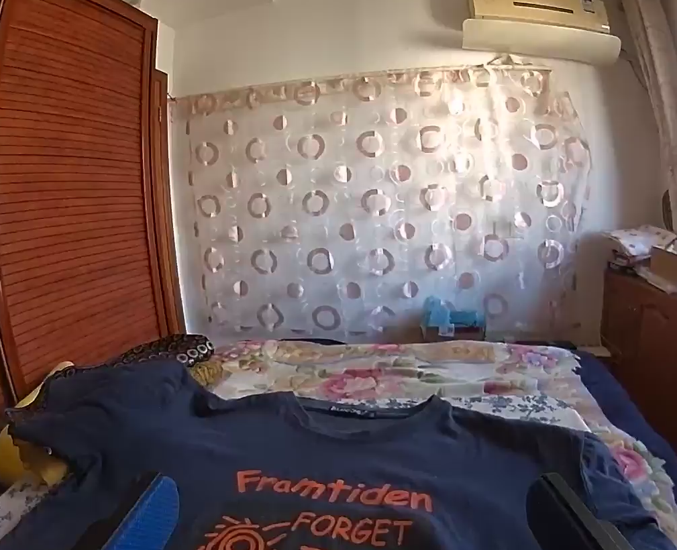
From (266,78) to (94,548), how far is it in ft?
8.174

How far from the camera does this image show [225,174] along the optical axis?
7.588ft

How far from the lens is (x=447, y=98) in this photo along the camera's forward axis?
6.536 ft

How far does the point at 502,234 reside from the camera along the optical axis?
2.006 m

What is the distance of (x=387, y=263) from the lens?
2174mm

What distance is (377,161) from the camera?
2.118 m

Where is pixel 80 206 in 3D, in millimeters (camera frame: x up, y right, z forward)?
(252, -792, 1123)

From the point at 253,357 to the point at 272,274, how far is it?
87.2 cm

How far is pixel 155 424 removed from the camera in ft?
1.636

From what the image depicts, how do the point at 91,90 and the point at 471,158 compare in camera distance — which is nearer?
the point at 91,90

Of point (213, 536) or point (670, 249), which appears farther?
point (670, 249)

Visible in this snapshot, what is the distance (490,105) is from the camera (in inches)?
76.43

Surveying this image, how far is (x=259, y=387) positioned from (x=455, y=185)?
4.582 ft

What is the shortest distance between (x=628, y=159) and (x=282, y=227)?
1918 mm

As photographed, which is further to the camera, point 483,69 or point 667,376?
point 483,69

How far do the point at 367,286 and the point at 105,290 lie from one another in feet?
4.417

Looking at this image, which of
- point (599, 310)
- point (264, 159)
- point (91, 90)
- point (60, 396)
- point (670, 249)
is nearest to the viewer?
point (60, 396)

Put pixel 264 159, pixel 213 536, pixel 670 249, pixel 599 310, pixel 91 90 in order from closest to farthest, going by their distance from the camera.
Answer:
pixel 213 536 < pixel 91 90 < pixel 670 249 < pixel 599 310 < pixel 264 159

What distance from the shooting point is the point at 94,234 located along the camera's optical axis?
1.183 meters

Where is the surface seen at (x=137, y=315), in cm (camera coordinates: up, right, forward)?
(-11.6, -71.1, 137.0)

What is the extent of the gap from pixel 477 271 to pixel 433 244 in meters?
0.260

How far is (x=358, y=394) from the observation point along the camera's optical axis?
1176mm

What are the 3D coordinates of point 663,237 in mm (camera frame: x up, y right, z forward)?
(277, 1532, 1565)
